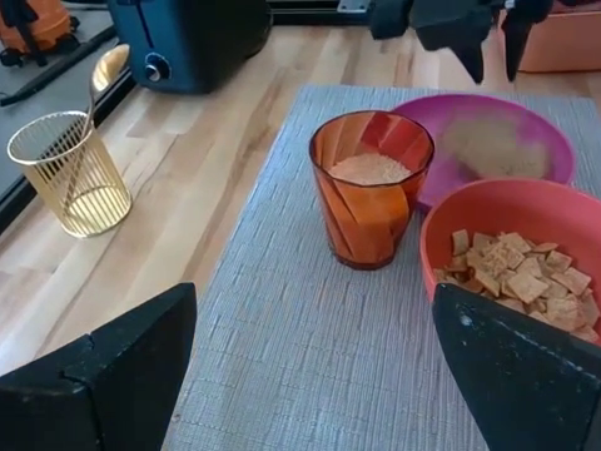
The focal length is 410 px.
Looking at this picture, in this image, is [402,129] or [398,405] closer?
[398,405]

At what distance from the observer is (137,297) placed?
1.183ft

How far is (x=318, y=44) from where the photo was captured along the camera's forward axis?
0.66m

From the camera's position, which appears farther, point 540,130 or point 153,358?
point 540,130

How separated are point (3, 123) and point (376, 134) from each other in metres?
2.68

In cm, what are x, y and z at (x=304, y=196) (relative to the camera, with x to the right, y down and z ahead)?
(0.4, -3.1, 42.8)

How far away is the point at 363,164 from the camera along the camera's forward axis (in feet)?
1.11

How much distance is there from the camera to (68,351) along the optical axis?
6.6cm

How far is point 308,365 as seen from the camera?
30.6 cm

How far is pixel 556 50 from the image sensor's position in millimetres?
528

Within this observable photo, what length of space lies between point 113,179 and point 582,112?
53.5 cm

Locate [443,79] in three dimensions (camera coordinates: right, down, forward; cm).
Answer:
(19.4, -19.8, 56.1)

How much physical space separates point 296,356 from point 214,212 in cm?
18.3

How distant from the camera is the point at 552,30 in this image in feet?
1.68

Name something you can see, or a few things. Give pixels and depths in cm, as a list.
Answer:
- gold spoon [107, 69]: 33.5 cm

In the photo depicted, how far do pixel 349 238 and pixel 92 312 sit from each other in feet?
0.78

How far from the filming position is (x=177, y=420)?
286 millimetres

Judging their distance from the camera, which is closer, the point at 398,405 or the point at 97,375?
the point at 97,375
